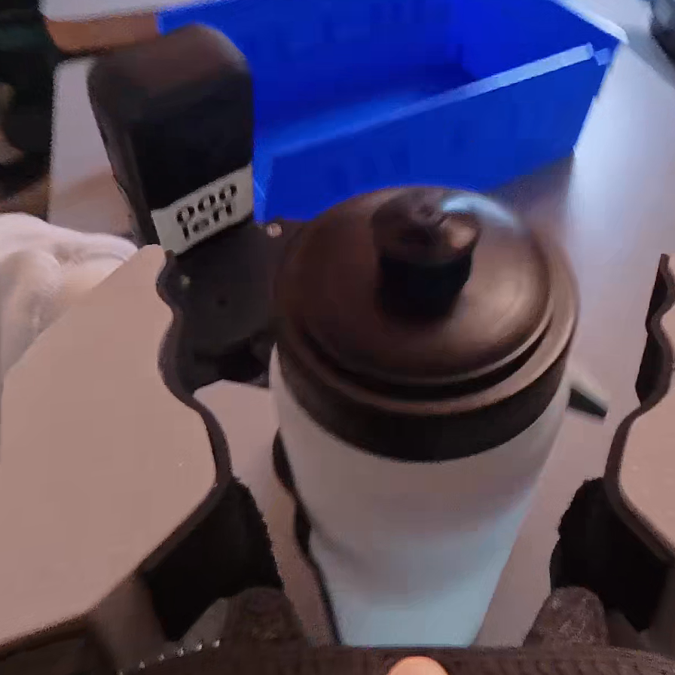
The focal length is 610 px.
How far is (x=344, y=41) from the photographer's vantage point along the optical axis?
525 mm

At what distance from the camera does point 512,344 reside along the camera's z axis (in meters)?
0.112

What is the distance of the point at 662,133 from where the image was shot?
1.609 feet

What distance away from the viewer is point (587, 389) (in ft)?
0.605

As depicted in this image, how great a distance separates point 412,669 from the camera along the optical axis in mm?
55

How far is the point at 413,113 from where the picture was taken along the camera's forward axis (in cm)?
35.4

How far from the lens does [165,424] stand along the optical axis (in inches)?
3.35

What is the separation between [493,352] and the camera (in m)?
0.111
